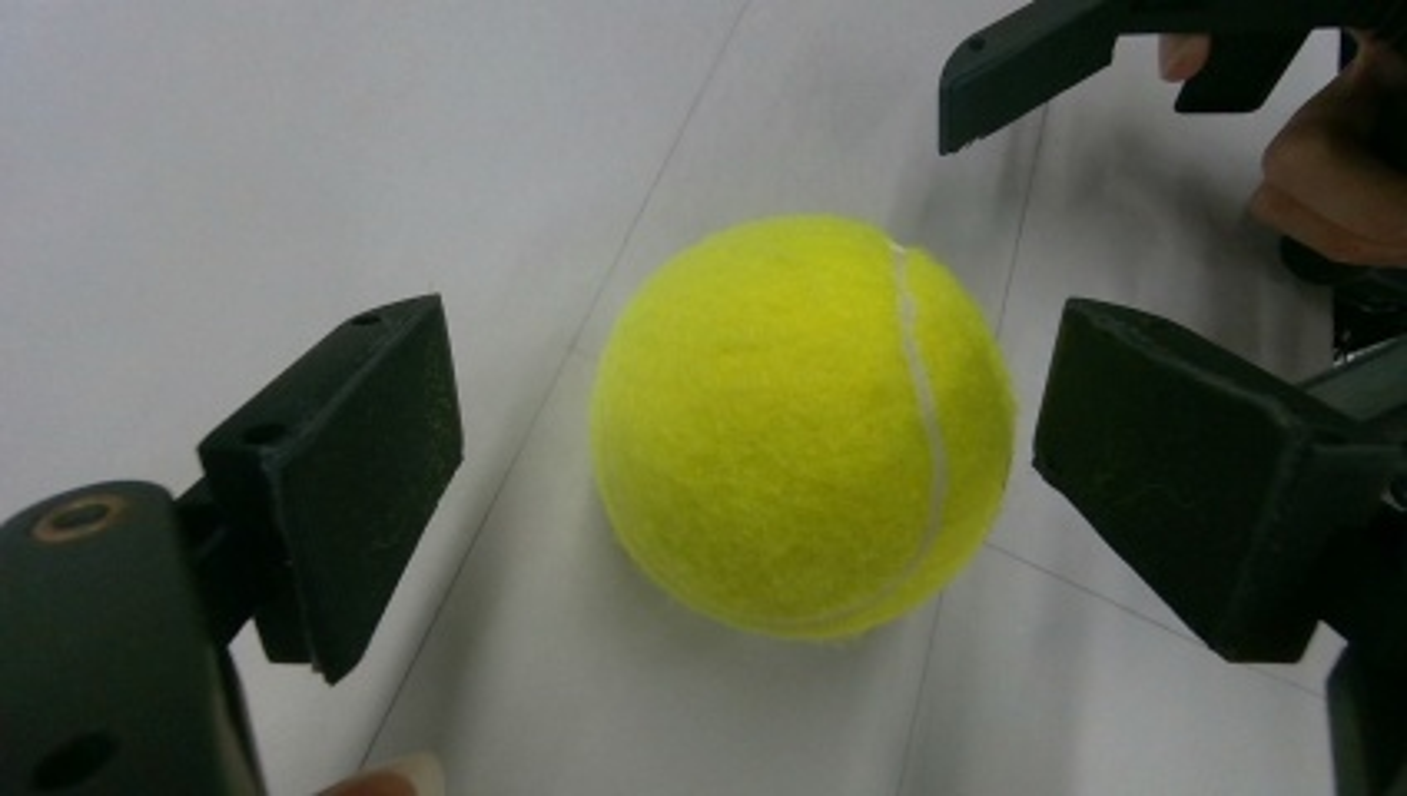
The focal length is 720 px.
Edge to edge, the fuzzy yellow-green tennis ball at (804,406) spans 5.8cm.
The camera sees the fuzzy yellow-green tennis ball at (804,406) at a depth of 8.7cm.
